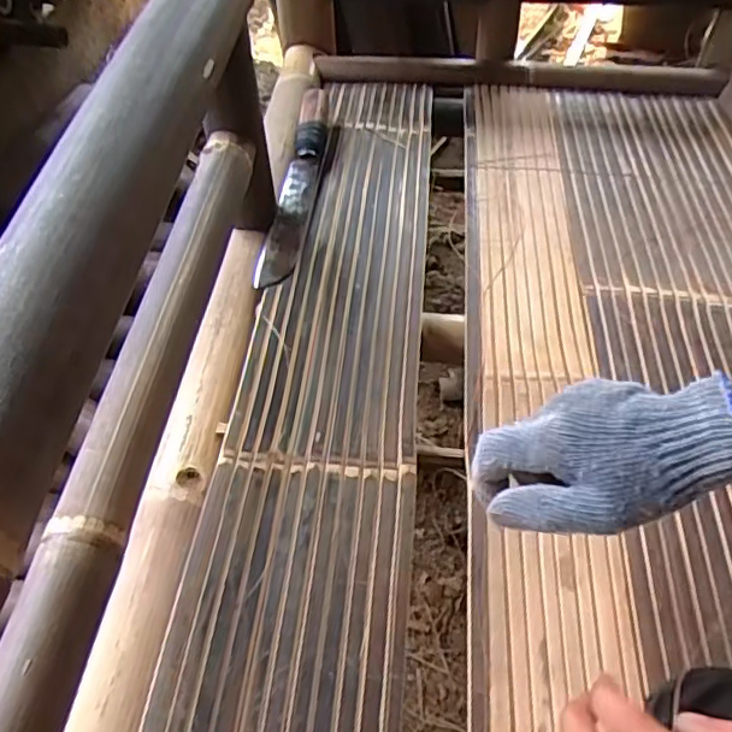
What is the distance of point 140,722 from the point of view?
436 millimetres

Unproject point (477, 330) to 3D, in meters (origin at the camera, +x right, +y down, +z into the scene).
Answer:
(0.107, -0.034, 0.649)

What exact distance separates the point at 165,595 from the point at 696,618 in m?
0.386

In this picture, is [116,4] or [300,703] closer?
[300,703]

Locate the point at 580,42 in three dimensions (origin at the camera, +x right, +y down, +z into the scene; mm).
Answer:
(532, -801, 1677)

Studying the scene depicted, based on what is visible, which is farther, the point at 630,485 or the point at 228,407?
the point at 228,407

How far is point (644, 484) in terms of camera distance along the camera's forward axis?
361 millimetres

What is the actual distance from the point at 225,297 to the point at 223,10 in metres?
0.258

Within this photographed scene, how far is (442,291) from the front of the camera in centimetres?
116.1

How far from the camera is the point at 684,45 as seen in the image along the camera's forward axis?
1577mm

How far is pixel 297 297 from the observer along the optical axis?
66.9cm

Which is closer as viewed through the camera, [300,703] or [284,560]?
[300,703]

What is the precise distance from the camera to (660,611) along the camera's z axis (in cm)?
49.5

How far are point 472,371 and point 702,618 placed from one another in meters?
0.262

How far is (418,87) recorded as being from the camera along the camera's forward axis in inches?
37.69

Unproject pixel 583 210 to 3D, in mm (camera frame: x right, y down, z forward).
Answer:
(245, -176, 764)

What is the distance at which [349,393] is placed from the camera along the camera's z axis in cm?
60.0

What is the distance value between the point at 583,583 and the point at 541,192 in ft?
1.560

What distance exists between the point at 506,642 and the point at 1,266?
0.395m

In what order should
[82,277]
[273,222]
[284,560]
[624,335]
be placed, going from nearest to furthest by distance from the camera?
[82,277] → [284,560] → [624,335] → [273,222]

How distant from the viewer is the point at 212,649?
46.0 cm

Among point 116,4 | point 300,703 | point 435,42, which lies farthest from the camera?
point 116,4

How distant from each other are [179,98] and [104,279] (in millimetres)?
160
